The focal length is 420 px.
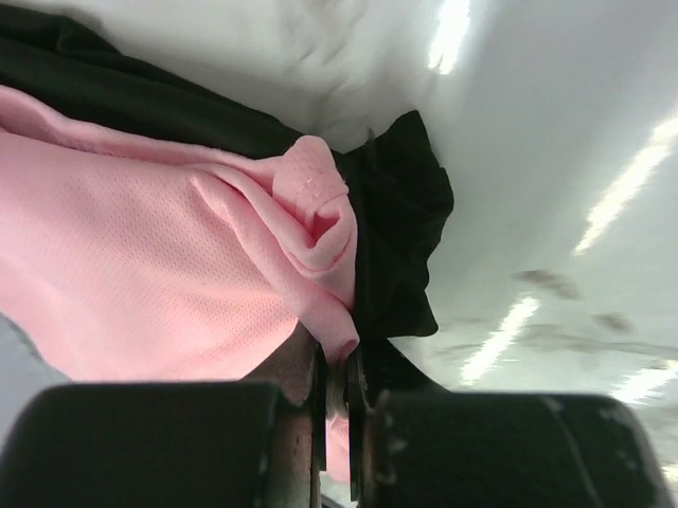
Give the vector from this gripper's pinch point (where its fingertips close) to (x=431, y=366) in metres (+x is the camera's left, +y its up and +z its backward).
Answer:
(-0.037, -0.026, -0.019)

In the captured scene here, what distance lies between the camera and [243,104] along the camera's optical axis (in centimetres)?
12.6

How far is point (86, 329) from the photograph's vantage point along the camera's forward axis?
163mm

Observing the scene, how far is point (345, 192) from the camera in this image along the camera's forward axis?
0.108 meters

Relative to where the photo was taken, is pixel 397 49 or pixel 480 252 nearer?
pixel 397 49

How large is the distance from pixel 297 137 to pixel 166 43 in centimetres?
4.9

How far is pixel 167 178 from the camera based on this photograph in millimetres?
123

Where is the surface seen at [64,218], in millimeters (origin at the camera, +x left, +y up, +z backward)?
(90, 12, -132)

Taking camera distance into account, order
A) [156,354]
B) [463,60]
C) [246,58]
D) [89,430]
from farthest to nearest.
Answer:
[156,354]
[246,58]
[463,60]
[89,430]

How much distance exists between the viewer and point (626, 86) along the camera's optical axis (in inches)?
3.22

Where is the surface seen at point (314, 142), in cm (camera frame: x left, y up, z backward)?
(0.8, 3.0, -10.9)

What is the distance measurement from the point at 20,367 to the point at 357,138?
57.0cm

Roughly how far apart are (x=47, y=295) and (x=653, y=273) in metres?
0.202

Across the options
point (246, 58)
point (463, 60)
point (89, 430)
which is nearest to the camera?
point (89, 430)

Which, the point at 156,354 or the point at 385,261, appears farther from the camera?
the point at 156,354

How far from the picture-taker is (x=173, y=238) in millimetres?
126

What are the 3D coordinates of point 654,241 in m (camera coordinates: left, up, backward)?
(-0.074, 0.003, -0.098)

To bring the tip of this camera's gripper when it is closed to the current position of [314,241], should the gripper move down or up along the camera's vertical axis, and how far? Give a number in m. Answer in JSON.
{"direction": "up", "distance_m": 0.022}

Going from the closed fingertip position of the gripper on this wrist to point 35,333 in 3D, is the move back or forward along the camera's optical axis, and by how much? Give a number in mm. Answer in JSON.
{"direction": "forward", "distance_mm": 31}

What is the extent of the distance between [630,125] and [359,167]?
0.063 metres

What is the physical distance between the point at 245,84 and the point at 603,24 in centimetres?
8.9

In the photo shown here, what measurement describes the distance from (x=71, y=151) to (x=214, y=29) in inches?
2.54

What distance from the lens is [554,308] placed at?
0.123 m

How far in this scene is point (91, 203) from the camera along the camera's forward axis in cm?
13.0

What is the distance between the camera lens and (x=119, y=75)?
129 millimetres

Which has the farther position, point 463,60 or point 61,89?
point 61,89

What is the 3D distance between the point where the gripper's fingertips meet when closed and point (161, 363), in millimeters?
74
